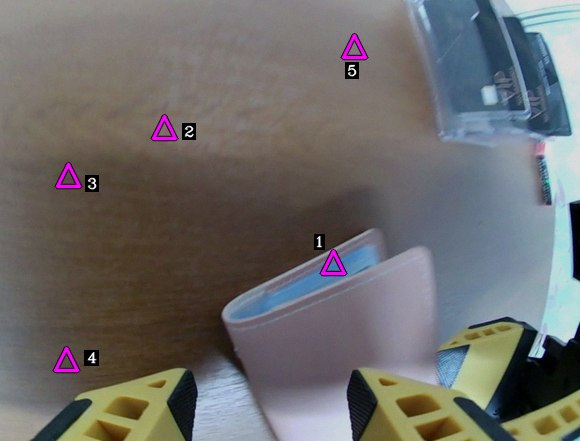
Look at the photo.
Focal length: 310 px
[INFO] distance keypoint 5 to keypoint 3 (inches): 5.2
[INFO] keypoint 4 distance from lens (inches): 3.1
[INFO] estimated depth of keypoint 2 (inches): 3.6
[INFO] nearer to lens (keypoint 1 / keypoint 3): keypoint 3
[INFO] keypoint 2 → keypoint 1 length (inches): 3.2
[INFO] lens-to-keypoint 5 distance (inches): 4.9
